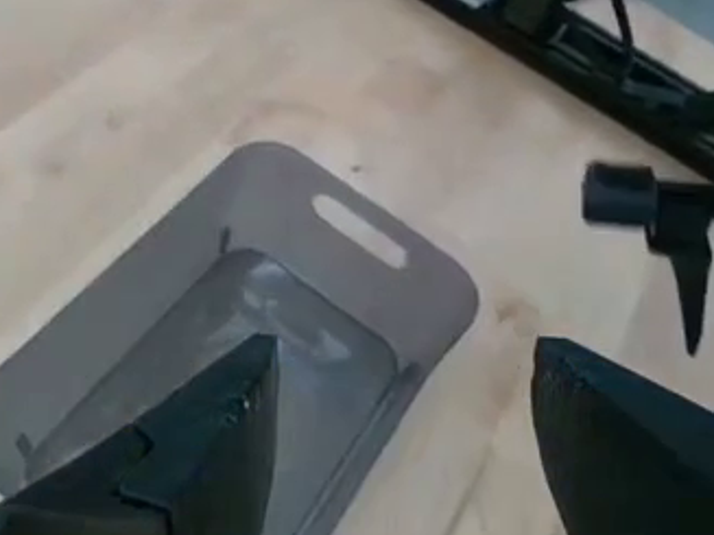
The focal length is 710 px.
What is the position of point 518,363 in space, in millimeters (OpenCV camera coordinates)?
(94, 56, 420)

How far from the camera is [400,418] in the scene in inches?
14.96

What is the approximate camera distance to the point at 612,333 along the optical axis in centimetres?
45.1

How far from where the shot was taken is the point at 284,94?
476 mm

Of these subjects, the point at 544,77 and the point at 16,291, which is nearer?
the point at 16,291

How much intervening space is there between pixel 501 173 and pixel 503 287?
0.09m

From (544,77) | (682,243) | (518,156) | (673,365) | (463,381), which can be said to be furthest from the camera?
(544,77)

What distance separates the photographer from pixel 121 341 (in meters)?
0.34

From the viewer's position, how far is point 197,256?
0.37 meters

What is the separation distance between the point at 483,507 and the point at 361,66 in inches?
12.30

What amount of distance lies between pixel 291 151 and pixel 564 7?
0.34m

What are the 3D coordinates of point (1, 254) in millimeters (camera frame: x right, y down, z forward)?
(-187, -7, 363)

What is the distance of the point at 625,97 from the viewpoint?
1.797ft

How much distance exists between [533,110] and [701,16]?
0.27 metres

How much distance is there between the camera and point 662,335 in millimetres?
463

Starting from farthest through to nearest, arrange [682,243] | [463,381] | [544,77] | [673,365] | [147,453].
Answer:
1. [544,77]
2. [673,365]
3. [463,381]
4. [682,243]
5. [147,453]

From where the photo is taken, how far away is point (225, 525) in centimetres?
7.6

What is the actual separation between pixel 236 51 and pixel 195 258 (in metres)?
0.19

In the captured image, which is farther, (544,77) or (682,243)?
(544,77)

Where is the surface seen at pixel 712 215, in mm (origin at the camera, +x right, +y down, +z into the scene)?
(171, -26, 344)

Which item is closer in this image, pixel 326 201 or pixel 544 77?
pixel 326 201

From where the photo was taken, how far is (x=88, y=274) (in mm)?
372

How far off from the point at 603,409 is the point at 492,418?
0.32 metres
